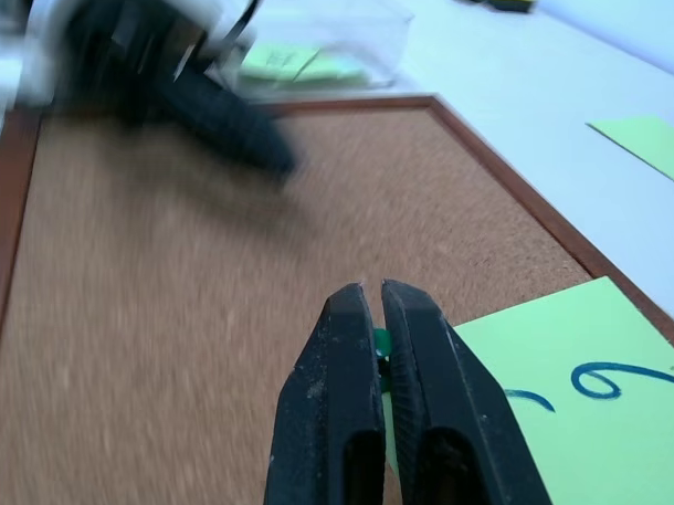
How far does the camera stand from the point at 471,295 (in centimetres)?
20.0

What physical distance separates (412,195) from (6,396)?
0.202 meters

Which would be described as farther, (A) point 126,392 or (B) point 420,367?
(A) point 126,392

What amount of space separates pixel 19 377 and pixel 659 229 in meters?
0.355

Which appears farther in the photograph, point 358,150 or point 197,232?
point 358,150

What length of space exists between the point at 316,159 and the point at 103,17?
0.408 feet

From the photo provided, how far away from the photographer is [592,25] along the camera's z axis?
0.640 m

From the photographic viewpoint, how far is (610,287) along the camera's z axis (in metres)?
0.218

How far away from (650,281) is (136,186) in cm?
28.1

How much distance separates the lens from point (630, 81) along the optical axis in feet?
1.645

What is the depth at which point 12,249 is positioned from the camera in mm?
170

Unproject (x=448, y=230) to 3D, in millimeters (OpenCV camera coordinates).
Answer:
(59, -12, 232)

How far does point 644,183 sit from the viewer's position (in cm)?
32.8

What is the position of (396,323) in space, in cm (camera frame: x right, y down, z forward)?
(1.1, 1.3, 8.0)

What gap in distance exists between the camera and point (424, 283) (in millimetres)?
201

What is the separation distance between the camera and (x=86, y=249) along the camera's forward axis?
178 millimetres

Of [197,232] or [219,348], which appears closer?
[219,348]
